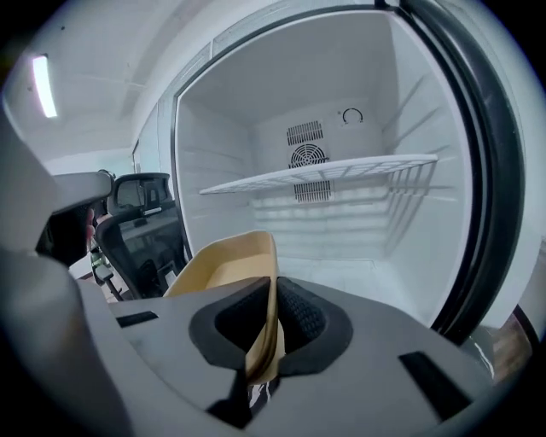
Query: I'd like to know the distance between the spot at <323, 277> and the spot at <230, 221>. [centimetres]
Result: Best guess: 26.3 cm.
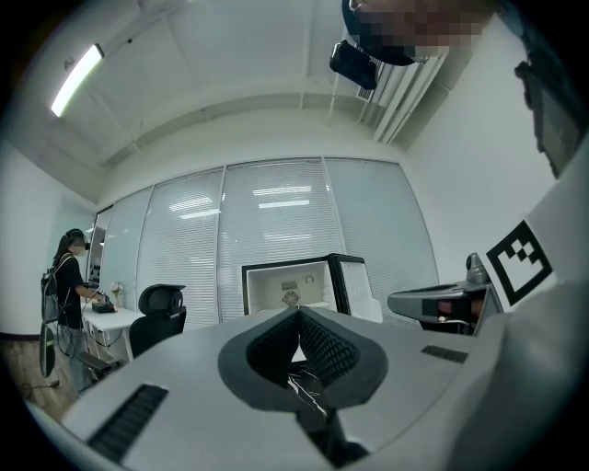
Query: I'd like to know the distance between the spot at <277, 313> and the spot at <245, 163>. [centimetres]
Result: Best guess: 165.0 cm.
